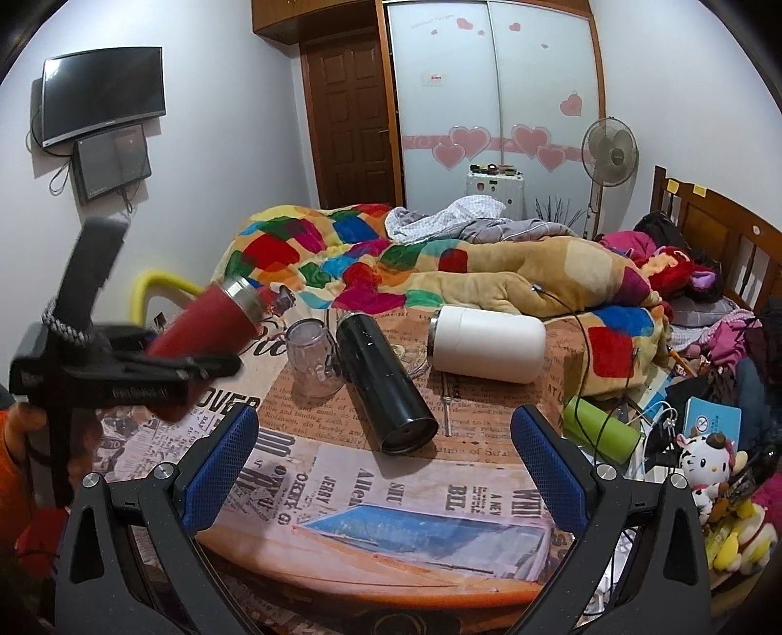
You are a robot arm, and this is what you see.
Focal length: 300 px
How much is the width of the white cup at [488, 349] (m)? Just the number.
0.080

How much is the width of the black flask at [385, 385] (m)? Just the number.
0.060

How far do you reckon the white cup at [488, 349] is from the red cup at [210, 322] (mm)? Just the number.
278

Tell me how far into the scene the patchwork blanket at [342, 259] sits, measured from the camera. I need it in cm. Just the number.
92.5

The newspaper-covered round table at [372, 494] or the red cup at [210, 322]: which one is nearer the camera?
red cup

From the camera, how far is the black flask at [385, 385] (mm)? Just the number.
309

